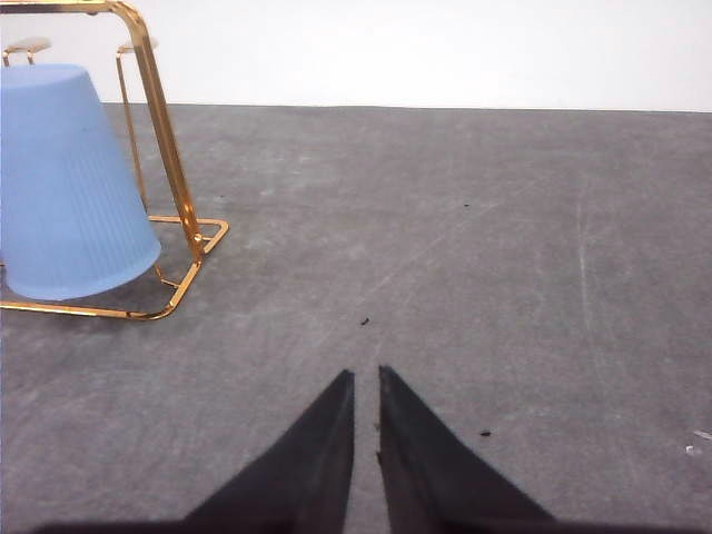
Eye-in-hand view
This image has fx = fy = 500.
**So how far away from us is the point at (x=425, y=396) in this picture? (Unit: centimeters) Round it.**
26 centimeters

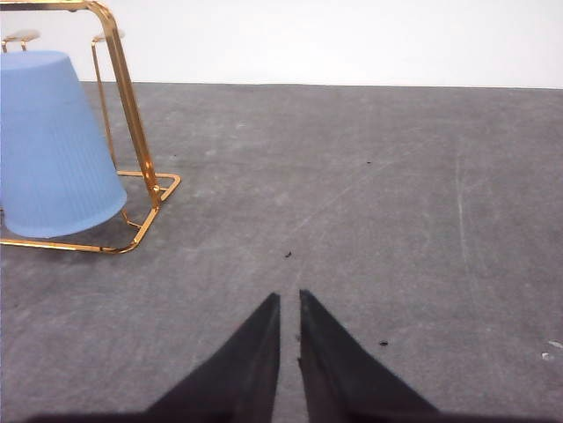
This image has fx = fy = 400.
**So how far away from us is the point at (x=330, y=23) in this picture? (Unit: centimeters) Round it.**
63 centimeters

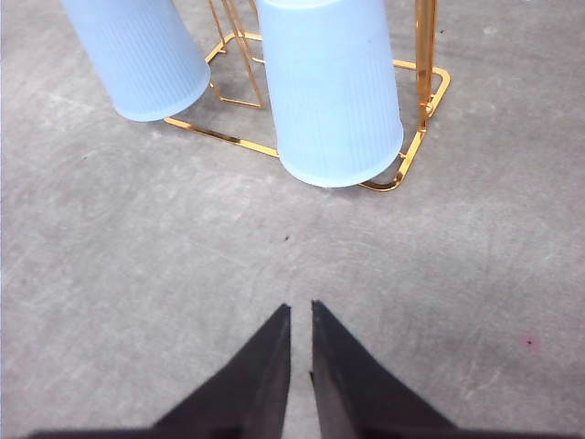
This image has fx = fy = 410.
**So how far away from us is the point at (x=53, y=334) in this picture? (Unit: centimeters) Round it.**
29 centimeters

